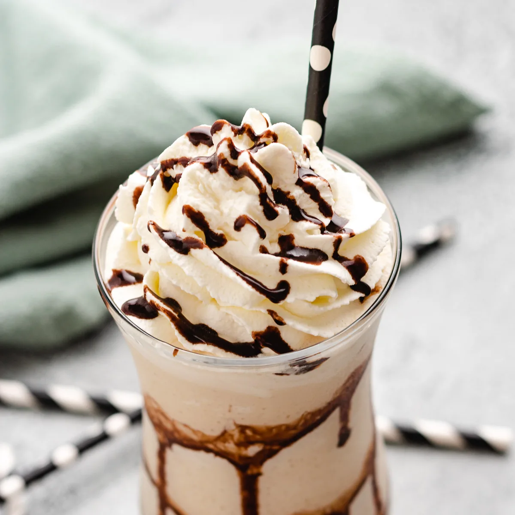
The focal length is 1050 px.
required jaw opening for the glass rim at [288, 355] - 7.2 cm
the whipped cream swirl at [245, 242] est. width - 7.0 cm
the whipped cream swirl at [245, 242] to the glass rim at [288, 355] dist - 3.0 cm
